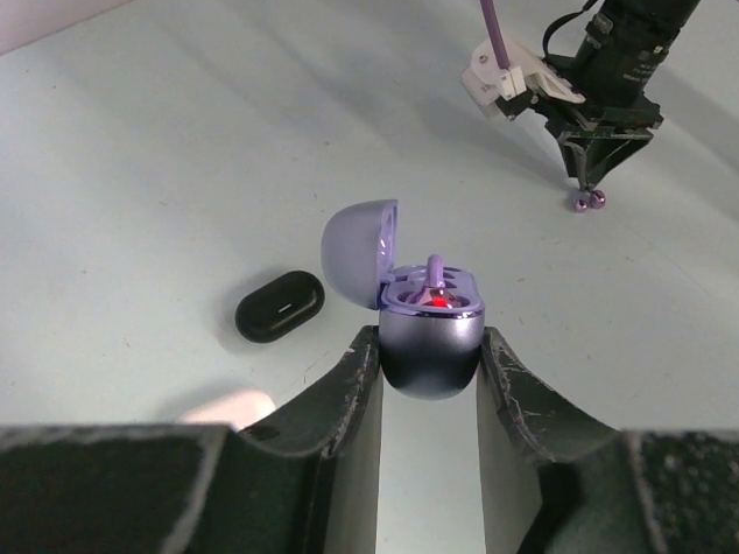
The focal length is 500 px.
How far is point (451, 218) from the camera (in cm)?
44.6
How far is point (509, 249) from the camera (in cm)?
44.3
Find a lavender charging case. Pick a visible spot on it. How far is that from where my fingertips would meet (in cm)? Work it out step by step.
Where the fingertips would meet: pixel (436, 339), depth ≈ 14.9 cm
Lavender charging case: pixel (429, 332), depth ≈ 12.0 cm
Ahead = object depth − fingertip depth = 12.0 − 14.9 = -2.9 cm
Right of the fingertips ≈ -0.1 cm
Down from the fingertips ≈ -0.5 cm
Total distance = √(ahead² + right² + down²) = √((-2.9)² + (-0.1)² + (-0.5)²) = 2.9 cm
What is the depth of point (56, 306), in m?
0.356
